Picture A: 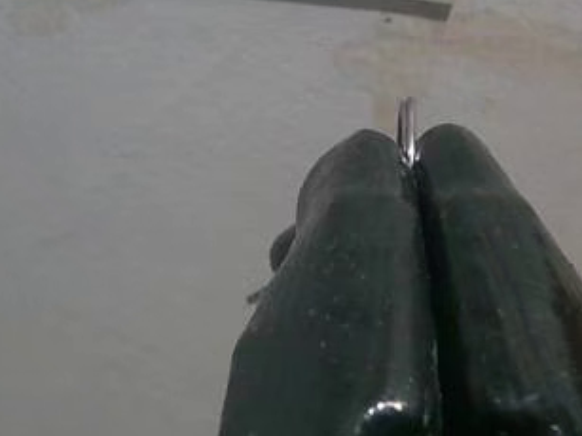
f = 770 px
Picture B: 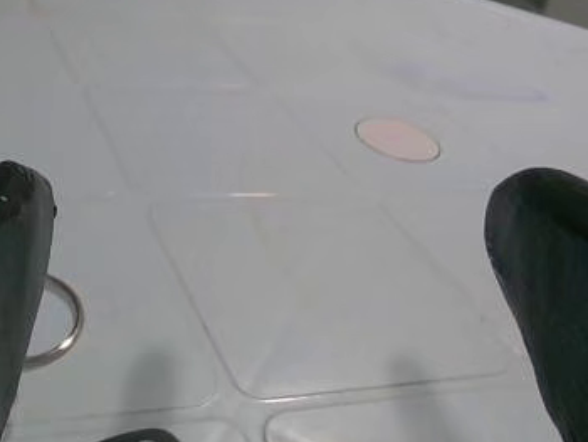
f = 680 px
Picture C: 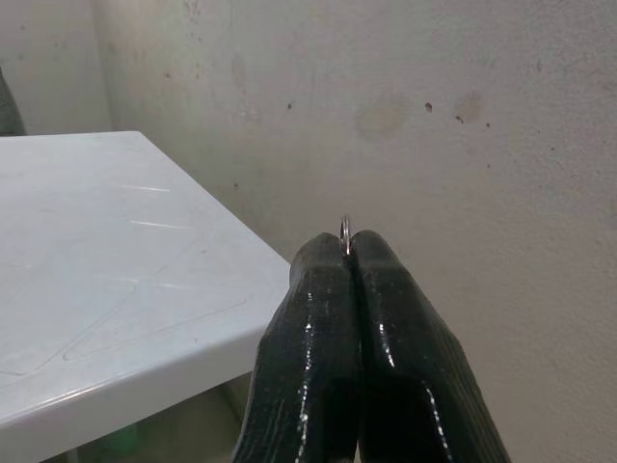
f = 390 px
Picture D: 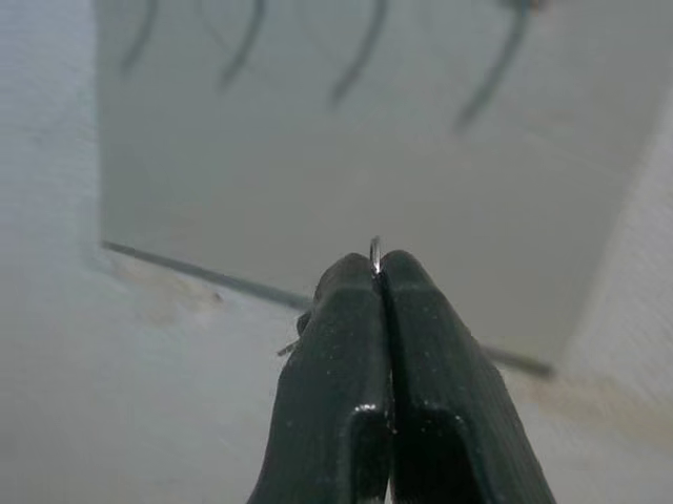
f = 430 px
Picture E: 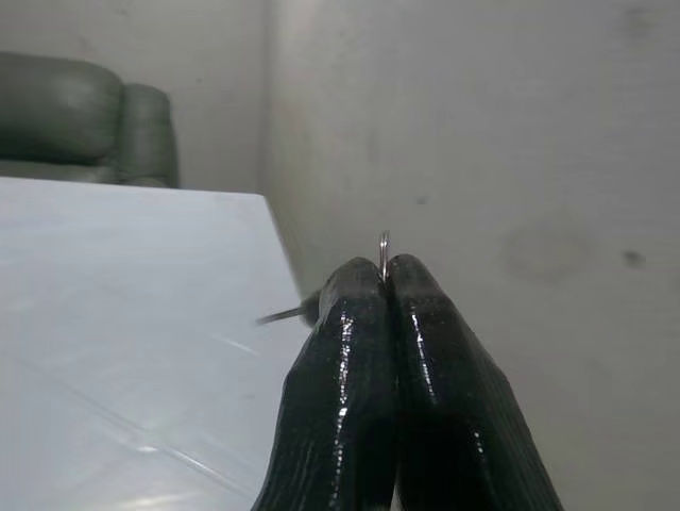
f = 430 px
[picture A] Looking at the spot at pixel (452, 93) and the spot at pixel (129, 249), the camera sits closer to the spot at pixel (452, 93).
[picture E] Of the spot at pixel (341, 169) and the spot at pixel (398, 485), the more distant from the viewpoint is the spot at pixel (341, 169).
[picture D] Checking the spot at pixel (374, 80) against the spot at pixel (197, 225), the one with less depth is the spot at pixel (374, 80).
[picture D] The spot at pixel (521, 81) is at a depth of 7 inches.
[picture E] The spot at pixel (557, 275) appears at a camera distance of 16 inches.
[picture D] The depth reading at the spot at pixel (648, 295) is 8 inches.
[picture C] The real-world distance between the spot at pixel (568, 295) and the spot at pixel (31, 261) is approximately 19 inches.
